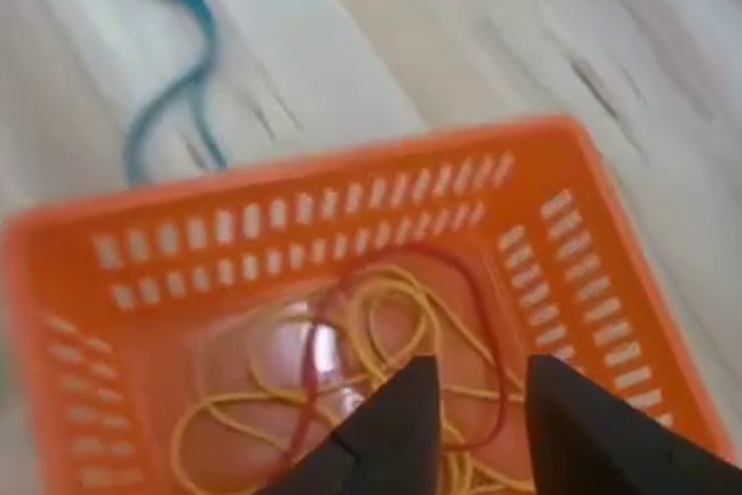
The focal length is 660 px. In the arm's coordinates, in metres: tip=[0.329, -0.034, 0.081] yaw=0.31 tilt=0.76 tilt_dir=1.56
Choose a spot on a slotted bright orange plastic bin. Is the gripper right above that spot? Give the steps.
Slotted bright orange plastic bin: pixel (359, 285)
Spot straight below the gripper: (361, 439)
Gap right in the image ≈ -0.003 m
Gap up in the image ≈ 0.048 m
Image right, in the arm's axes = (cos(yaw), sin(yaw)) = (cos(0.31), sin(0.31)) = (0.952, 0.305)
Image up, in the arm's axes = (-sin(yaw), cos(yaw)) = (-0.305, 0.952)
Move = gap right × image right + gap up × image up = -0.003 × (0.952, 0.305) + 0.048 × (-0.305, 0.952) = (-0.017, 0.045) m
New position = tip + move = (0.329, -0.034) + (-0.017, 0.045) = (0.312, 0.011) m
Distance to move = √((-0.017)² + 0.045²) = 0.048 m
Lined up (within 0.02 m)? 0.048 ≥ 0.02, so no
